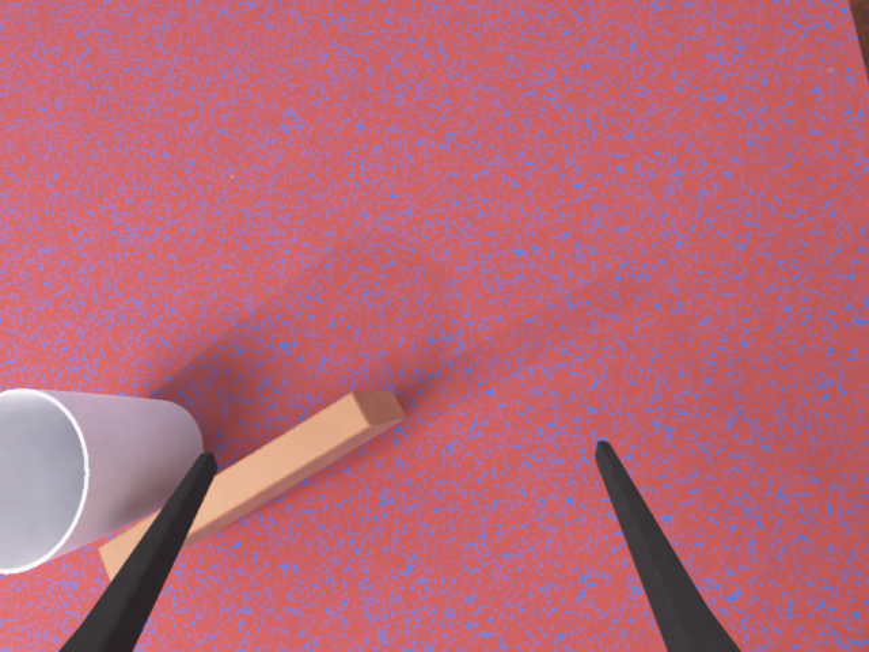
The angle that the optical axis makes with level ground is 77 degrees.
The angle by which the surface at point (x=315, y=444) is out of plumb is 90 degrees.
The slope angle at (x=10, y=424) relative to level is 86 degrees.
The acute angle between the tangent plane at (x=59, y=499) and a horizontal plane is 85 degrees.
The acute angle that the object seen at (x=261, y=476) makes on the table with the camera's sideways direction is 30 degrees.
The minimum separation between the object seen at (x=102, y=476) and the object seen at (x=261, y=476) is 0.5 centimetres.
